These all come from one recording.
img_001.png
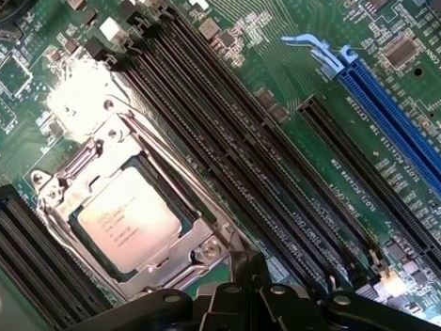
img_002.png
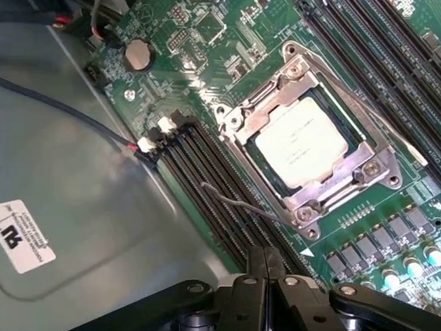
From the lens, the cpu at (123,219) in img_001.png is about 173 mm away.
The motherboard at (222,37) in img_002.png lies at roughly 205 mm from the camera.
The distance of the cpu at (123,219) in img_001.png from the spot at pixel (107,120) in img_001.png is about 47 mm.
